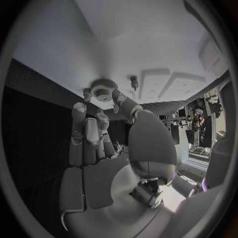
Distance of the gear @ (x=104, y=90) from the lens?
I'd estimate 12.7 centimetres.
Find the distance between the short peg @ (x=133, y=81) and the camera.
Around 11.3 centimetres.
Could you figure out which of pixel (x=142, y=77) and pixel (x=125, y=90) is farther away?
Pixel (x=125, y=90) is farther.
